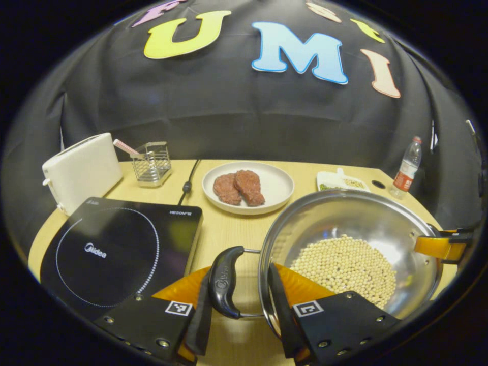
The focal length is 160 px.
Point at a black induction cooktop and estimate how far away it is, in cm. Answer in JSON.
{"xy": [121, 248], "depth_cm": 15.9}
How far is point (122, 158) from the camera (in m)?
0.552
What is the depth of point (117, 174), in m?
0.388
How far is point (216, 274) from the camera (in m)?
0.107
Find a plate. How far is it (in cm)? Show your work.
Location: (277, 184)
Opposite edges: (203, 188), (294, 188)
Apparent size = 294 − 203 = 91 px
Real size ≈ 21.5 cm
Distance = focal length × real size / apparent size = 160 × 21.5 / 91 = 37.8 cm
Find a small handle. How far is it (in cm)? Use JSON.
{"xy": [223, 268], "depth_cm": 11.4}
